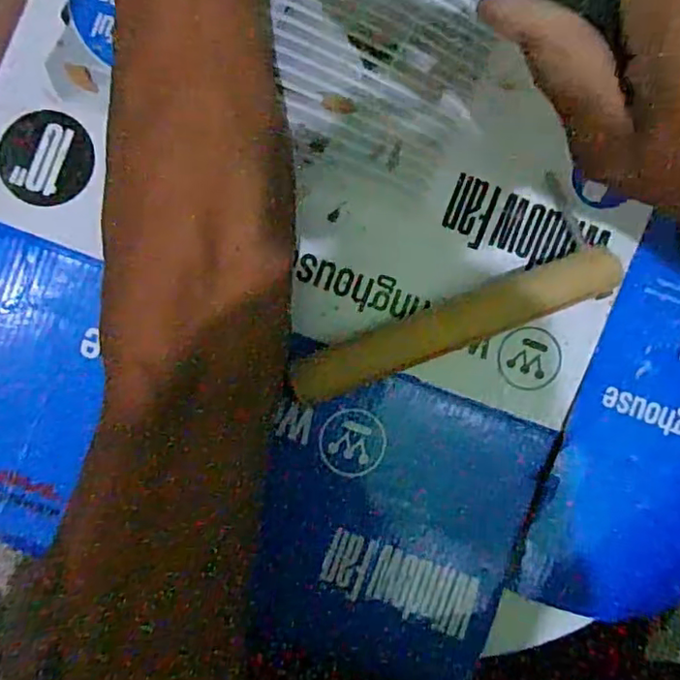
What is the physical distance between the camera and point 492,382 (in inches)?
12.50

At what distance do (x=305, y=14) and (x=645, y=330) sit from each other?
244 mm

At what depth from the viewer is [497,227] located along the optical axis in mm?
311

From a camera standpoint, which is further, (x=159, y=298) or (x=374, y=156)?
(x=374, y=156)

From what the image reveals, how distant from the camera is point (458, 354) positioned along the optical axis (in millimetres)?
317

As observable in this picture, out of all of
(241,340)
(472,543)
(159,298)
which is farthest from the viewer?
(472,543)

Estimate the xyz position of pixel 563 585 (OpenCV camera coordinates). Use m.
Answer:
(0.123, 0.135, 0.319)

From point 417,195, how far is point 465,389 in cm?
10.8

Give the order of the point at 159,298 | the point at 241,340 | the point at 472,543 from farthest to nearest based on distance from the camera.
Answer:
the point at 472,543
the point at 241,340
the point at 159,298

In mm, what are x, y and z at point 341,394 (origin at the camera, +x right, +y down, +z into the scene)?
(1, 29, 310)

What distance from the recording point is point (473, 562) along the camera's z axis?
1.034ft

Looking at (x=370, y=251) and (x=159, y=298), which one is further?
(x=370, y=251)

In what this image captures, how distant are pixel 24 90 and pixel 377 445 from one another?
0.257m

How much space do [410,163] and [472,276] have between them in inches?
2.70

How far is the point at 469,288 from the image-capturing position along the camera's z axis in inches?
12.33

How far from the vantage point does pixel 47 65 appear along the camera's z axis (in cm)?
29.4

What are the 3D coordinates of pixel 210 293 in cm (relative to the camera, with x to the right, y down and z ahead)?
(-6.1, -2.2, 27.5)

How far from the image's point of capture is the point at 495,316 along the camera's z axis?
314 mm

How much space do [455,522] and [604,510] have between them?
0.271 ft

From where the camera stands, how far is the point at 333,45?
29.8cm

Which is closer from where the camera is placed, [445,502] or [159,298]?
[159,298]

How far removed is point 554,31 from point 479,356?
17.5 centimetres

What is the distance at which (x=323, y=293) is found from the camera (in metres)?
0.305
